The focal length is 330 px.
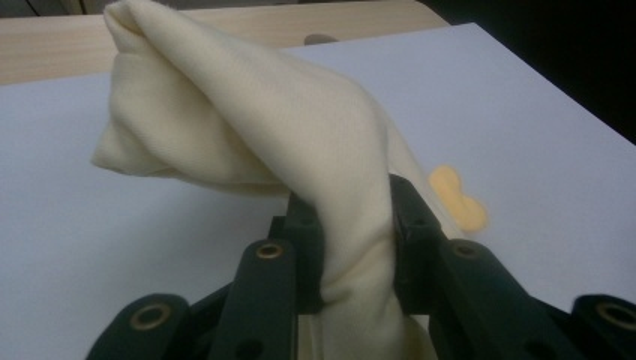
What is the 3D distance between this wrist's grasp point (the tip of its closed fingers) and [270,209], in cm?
8.3

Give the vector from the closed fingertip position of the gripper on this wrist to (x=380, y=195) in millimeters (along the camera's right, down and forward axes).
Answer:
(7, -3, -26)

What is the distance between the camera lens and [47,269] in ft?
0.46

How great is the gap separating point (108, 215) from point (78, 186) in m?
0.02

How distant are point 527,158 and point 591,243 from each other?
85mm

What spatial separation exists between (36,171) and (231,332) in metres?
0.17

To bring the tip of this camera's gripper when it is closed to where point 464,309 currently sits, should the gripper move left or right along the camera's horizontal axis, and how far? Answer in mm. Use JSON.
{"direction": "right", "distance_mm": 17}

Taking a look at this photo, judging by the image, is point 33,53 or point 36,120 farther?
point 33,53

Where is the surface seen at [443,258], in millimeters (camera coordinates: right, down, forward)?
(27, 17, 70)

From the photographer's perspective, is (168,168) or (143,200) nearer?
(168,168)

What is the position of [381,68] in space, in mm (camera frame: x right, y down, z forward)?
(61, -108, 313)

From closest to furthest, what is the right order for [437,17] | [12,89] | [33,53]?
[12,89], [33,53], [437,17]

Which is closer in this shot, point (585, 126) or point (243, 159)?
point (243, 159)

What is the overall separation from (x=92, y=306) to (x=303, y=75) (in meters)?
0.13

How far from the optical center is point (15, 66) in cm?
21.9

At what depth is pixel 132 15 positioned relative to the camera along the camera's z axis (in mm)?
87

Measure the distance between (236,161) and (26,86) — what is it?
0.599 feet

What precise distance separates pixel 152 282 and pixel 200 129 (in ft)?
0.30

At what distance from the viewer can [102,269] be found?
5.72 inches

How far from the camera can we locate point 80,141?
0.586ft

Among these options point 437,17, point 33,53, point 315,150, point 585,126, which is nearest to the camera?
point 315,150

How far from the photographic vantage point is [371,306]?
3.16 inches

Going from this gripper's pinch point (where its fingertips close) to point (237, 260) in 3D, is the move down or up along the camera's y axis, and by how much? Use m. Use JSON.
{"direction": "down", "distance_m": 0.033}

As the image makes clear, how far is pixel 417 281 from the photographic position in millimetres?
79

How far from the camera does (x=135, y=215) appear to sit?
164 millimetres

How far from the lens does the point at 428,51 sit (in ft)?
1.19

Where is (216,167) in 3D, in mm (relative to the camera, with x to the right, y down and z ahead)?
(-30, -4, 96)
